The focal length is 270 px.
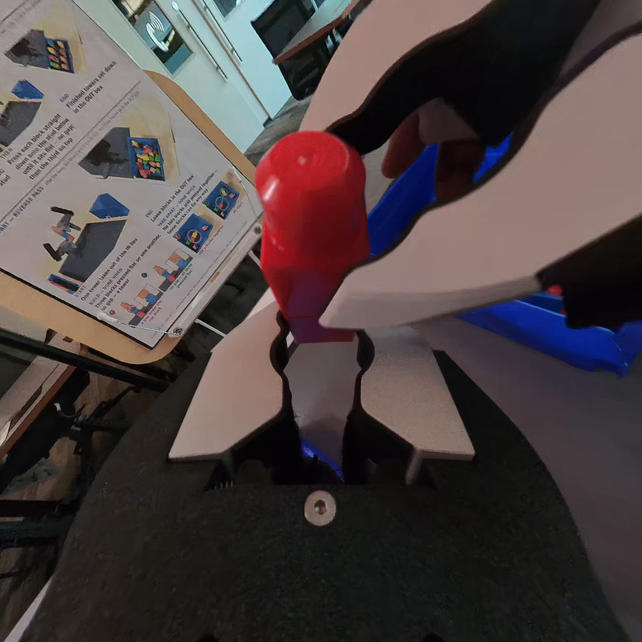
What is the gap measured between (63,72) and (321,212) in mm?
445

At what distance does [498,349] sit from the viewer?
0.979 feet

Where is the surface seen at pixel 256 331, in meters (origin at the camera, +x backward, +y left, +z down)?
(-0.104, 0.025, 0.004)

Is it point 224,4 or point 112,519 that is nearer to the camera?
point 112,519

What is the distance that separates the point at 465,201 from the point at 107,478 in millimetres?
96

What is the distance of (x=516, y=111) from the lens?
79 millimetres

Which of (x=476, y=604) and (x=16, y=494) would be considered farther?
(x=16, y=494)

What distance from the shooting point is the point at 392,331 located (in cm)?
10.3

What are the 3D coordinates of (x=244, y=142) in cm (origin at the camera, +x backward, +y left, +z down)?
(-428.1, 122.0, -283.5)

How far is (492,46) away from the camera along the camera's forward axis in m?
0.06

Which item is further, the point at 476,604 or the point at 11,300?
the point at 11,300

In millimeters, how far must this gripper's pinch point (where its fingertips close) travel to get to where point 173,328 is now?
318

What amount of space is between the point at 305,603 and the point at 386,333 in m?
0.08

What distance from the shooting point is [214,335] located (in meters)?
2.01

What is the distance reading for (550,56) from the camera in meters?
0.07

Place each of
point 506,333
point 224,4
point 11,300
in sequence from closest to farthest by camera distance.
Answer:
point 506,333 < point 11,300 < point 224,4

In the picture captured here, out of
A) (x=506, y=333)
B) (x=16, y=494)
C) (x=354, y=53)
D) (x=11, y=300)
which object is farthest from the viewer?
(x=16, y=494)

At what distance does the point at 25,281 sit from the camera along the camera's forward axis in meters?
0.31

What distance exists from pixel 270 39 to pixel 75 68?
293.1cm

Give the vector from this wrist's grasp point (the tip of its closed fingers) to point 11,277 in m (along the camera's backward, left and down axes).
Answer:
(-0.161, 0.351, -0.040)

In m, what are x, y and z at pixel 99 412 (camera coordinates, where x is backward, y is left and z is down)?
(-2.070, 1.703, 0.703)

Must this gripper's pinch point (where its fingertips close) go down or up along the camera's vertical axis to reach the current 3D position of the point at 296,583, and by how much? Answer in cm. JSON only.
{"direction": "down", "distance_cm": 4.9}

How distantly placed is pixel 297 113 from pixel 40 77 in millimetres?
4357

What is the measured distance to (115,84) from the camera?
31.7 centimetres

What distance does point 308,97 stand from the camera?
3814 millimetres

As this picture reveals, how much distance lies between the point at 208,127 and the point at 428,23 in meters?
0.41

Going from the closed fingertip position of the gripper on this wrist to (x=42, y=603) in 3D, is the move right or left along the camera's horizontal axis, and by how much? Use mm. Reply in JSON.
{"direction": "left", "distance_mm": 45}
